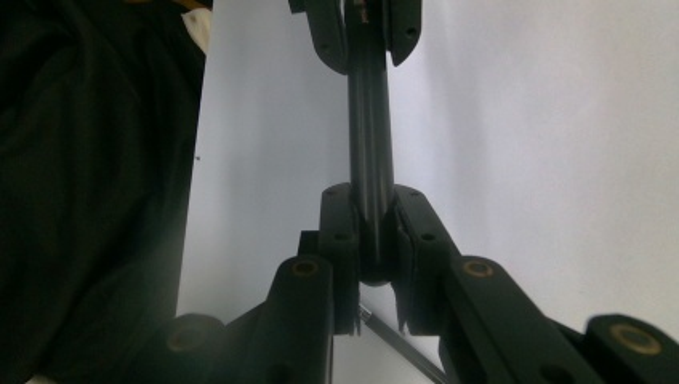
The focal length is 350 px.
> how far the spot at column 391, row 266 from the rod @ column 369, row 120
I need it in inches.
1.6 in
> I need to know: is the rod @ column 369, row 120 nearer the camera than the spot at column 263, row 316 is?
No
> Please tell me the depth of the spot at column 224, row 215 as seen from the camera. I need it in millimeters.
171 mm
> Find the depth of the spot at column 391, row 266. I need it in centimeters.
9.2 cm
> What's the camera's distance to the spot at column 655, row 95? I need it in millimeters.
144 mm
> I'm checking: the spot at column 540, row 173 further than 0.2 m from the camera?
No
